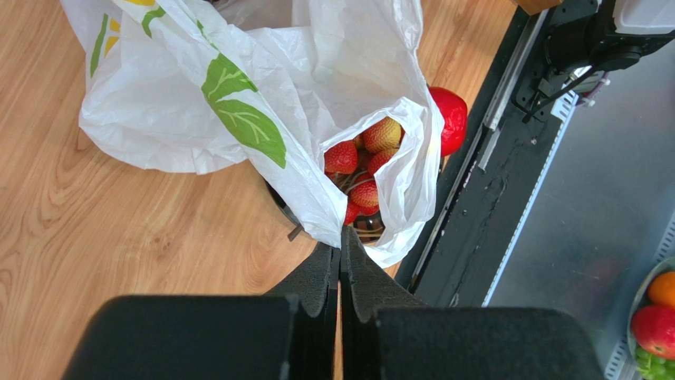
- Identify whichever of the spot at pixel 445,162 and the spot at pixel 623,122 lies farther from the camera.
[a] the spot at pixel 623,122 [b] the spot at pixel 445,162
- a
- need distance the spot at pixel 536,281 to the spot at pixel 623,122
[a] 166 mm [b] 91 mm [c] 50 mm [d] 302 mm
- d
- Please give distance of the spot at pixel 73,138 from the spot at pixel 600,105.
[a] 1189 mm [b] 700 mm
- b
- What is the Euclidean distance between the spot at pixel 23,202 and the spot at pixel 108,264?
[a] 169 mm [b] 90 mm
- b
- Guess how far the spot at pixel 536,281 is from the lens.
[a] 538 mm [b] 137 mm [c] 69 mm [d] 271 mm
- a
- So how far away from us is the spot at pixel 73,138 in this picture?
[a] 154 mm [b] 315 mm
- b
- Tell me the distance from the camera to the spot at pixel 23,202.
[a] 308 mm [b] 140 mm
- a
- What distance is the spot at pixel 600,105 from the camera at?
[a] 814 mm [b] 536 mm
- b
